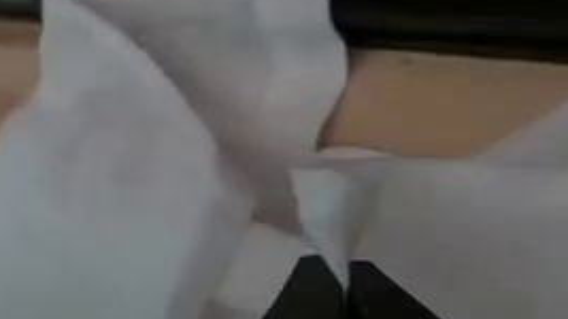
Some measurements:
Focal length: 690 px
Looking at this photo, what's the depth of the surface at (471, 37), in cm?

19.4 centimeters

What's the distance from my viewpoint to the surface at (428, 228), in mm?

173 millimeters

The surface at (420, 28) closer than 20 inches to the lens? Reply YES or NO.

YES

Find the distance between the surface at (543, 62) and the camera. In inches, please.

7.2 inches

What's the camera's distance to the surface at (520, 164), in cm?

16.5 centimeters

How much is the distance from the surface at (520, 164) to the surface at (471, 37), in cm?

4.6 centimeters

